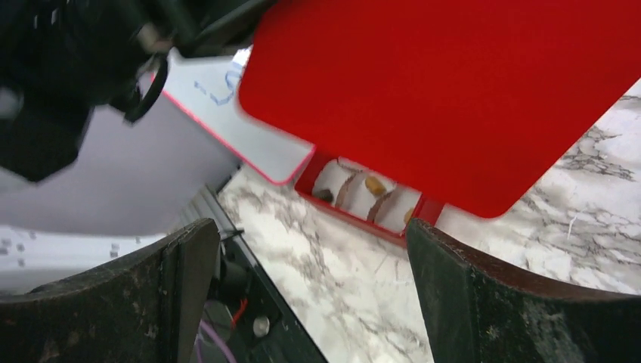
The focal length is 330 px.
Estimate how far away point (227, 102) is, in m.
0.560
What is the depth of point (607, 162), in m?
0.353
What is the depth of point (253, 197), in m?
0.639
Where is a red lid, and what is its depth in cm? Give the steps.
Pixel: (448, 91)
Edge pixels: (245, 108), (606, 108)
Size in pixels = 606 - 245 = 361 px
True size ~ 20.4 cm
Distance = focal length * true size / size in pixels = 330 * 20.4 / 361 = 18.6 cm
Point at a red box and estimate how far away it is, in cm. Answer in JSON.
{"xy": [428, 208], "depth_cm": 39.5}
